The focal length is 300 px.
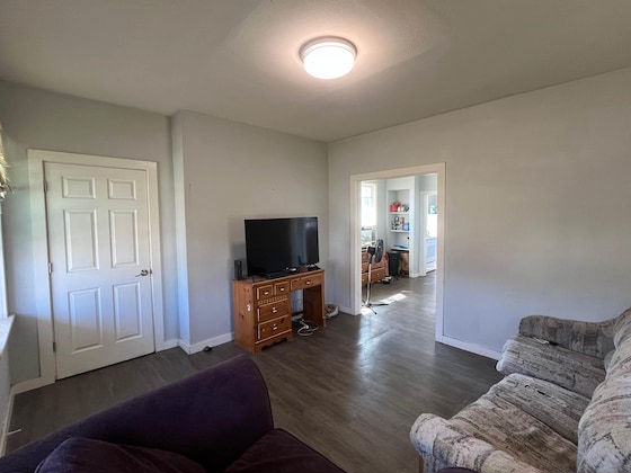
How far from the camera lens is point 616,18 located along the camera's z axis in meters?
1.63

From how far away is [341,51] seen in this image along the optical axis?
1.88m

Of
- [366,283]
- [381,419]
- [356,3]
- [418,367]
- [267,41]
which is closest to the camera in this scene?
[356,3]

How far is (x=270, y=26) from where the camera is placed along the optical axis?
1.74 m

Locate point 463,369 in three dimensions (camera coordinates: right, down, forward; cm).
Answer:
(146, 131, 288)

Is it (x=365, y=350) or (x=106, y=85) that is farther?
(x=365, y=350)

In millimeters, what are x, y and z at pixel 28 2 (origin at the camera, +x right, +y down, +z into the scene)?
(-1483, -1213, 1580)

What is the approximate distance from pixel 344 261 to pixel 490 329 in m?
2.14

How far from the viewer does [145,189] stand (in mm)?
3253

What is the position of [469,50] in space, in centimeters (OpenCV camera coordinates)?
(105, -126, 197)

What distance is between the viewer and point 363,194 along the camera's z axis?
7099mm

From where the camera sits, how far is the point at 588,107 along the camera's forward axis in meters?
2.37

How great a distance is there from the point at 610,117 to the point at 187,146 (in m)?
3.86

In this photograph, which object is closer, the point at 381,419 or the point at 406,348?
the point at 381,419

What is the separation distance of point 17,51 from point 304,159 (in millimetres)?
2966

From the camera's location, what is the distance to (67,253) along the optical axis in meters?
2.84

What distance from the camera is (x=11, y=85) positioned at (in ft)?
8.37

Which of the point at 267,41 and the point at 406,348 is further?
the point at 406,348

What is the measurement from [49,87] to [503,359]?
430 centimetres

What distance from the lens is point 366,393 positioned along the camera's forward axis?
2.55m

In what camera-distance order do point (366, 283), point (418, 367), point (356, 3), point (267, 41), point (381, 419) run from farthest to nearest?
point (366, 283)
point (418, 367)
point (381, 419)
point (267, 41)
point (356, 3)

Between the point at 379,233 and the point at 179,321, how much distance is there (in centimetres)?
514

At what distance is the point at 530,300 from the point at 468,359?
87 cm
